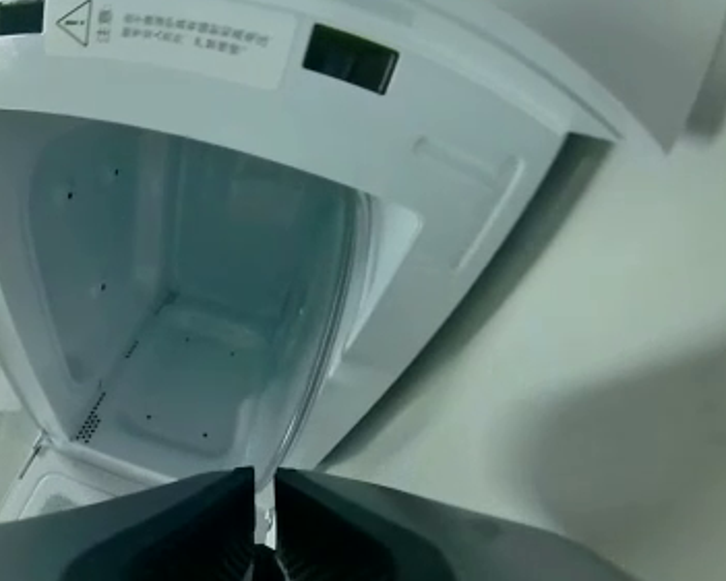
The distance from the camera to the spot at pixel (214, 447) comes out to 26cm.
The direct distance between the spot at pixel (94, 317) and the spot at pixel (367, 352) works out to 26cm.
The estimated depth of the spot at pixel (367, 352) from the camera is 13cm.
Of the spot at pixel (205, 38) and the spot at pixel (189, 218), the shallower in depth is the spot at pixel (205, 38).
